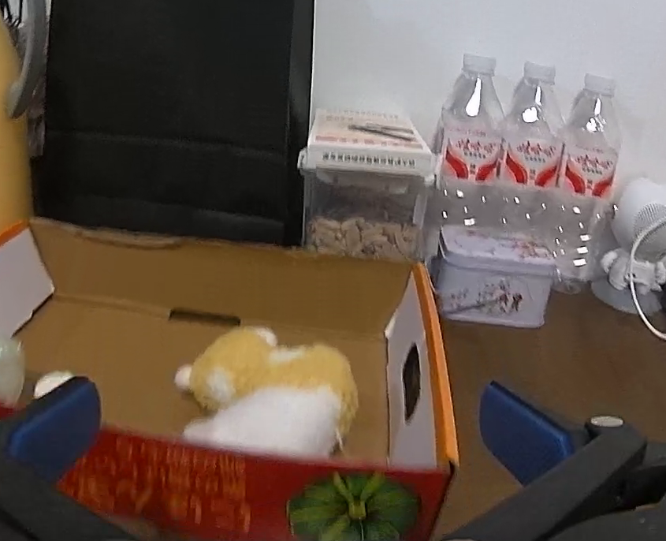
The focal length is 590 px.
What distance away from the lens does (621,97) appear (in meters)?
0.554

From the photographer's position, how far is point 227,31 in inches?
18.54

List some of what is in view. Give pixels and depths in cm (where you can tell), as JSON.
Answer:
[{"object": "clear snack container", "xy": [362, 197]}, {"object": "yellow-and-white plush toy", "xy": [276, 386], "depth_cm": 30.4}]

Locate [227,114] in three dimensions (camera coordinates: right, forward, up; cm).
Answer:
(-9.3, 49.9, 13.7)

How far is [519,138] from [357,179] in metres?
0.184

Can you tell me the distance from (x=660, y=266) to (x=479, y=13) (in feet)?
1.086

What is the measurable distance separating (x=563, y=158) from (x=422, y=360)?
31.1 centimetres

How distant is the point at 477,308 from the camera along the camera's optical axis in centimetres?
51.3

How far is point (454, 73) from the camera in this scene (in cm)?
57.1

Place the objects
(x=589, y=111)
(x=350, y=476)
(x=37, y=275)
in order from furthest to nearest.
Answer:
(x=589, y=111) > (x=37, y=275) > (x=350, y=476)

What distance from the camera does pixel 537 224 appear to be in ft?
1.866

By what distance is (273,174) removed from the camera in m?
0.511

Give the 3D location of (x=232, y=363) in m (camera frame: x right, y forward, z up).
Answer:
(-0.058, 0.334, -0.054)

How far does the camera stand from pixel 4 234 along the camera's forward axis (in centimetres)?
41.4

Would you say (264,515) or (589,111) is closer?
(264,515)

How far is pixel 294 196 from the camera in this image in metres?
0.527

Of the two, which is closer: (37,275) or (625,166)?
(37,275)

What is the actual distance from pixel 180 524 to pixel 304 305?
0.228m
